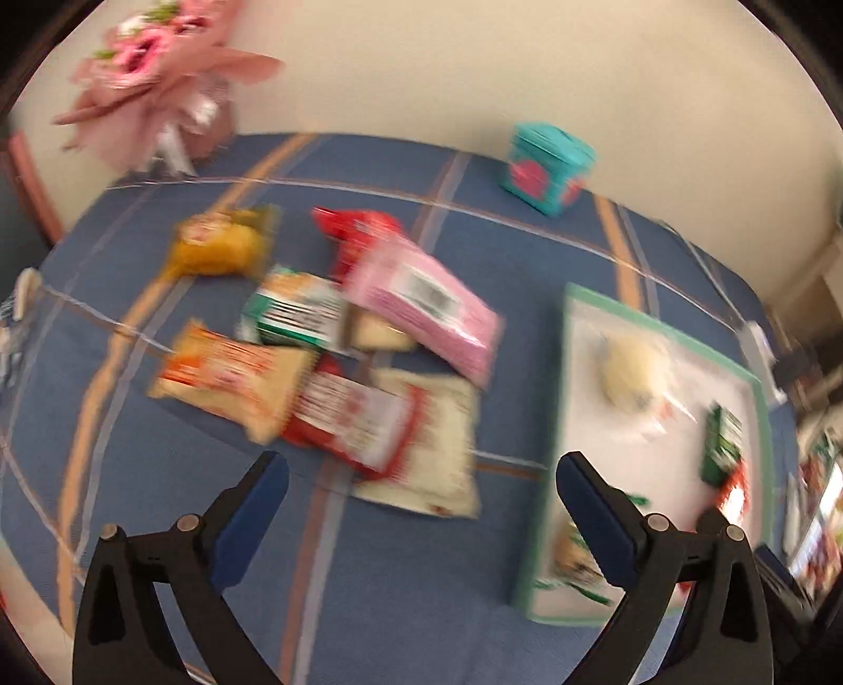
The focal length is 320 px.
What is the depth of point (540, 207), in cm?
31.0
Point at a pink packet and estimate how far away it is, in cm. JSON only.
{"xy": [396, 281], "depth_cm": 16.5}
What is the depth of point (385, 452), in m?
0.143
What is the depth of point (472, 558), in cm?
16.0
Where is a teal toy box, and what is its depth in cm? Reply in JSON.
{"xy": [548, 163], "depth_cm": 26.2}
